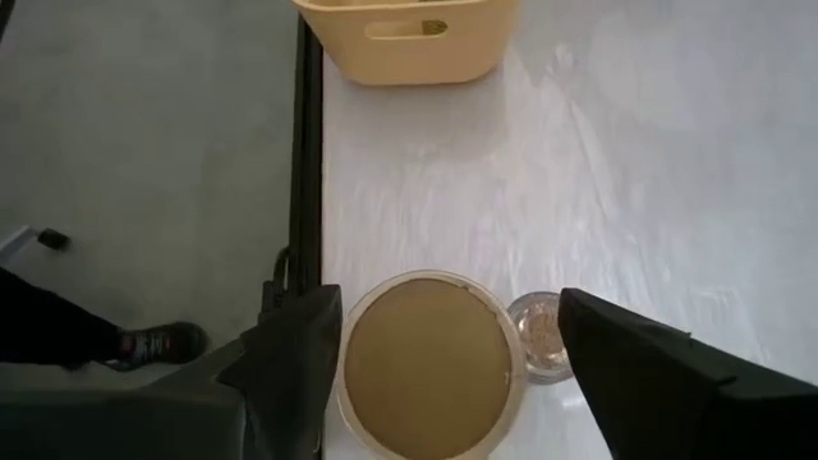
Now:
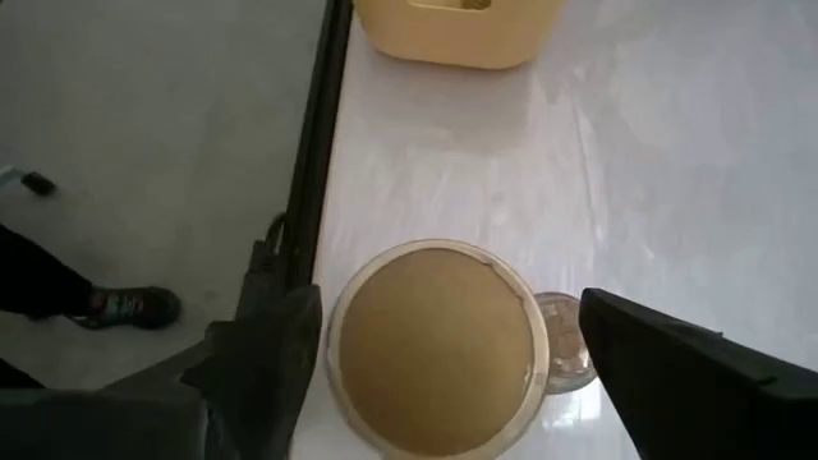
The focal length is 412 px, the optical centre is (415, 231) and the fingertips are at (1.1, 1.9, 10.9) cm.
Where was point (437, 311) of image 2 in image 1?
[425, 334]
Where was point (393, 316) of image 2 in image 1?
[388, 344]
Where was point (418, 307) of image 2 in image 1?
[409, 333]
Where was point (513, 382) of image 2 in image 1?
[495, 387]
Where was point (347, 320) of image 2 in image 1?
[349, 350]
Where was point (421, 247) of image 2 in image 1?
[407, 279]
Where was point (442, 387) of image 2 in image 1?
[436, 401]
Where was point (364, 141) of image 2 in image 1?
[352, 169]
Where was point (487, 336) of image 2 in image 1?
[469, 351]
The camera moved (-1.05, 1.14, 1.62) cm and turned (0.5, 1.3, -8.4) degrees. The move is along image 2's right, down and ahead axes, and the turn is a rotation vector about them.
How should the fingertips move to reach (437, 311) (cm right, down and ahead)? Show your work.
Same point in image 1: (425, 334)
Lens distortion: small
With the camera's turn undone = (425, 334) rotated by (-0.5, -1.3, 8.4) degrees = (400, 338)
Disparity in x = 400 − 437 = -37 px
Pixels from centre = 400 − 415 = -15 px
Depth = (focal length × move right − pixels from centre × move ahead) ÷ disparity = (412 × (-1.05) − (-15) × 1.62) ÷ (-37) = (-432.6 − (-24.3)) ÷ (-37) = -408.3 ÷ (-37) = 11.0 cm
Right of the camera = (x − centre x) × depth ÷ focal length = (437 − 415) × 11.0 ÷ 412 = 0.6 cm
Down from the camera = (y − centre y) × depth ÷ focal length = (311 − 231) × 11.0 ÷ 412 = 2.1 cm
Offset = (right, down, depth) − fingertips = (0.6, 2.1, 11.0) − (1.1, 1.9, 10.9) = (-0.5, 0.2, 0.1) cm
Between the fingers? yes
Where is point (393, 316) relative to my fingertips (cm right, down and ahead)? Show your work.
Same point in image 1: (388, 344)
Lens distortion: small
With the camera's turn undone = (388, 344) rotated by (-0.5, -1.3, 8.4) degrees = (362, 342)
Disparity in x = 362 − 393 = -31 px
Pixels from centre = 362 − 415 = -53 px
Depth = (focal length × move right − pixels from centre × move ahead) ÷ disparity = (412 × (-1.05) − (-53) × 1.62) ÷ (-31) = (-432.6 − (-85.86)) ÷ (-31) = -346.74 ÷ (-31) = 11.2 cm
Right of the camera = (x − centre x) × depth ÷ focal length = (393 − 415) × 11.2 ÷ 412 = -0.6 cm
Down from the camera = (y − centre y) × depth ÷ focal length = (316 − 231) × 11.2 ÷ 412 = 2.3 cm
Offset = (right, down, depth) − fingertips = (-0.6, 2.3, 11.2) − (1.1, 1.9, 10.9) = (-1.7, 0.4, 0.3) cm
Between the fingers? yes
